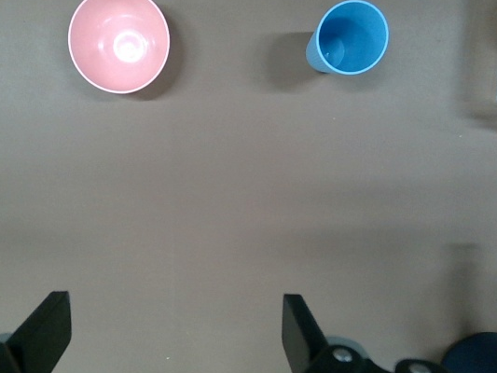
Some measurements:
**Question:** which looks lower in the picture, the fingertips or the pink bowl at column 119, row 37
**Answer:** the fingertips

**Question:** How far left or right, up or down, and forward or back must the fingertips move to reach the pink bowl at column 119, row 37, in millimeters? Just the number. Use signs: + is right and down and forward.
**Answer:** (-106, -207, 379)

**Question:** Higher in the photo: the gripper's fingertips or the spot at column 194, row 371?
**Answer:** the gripper's fingertips

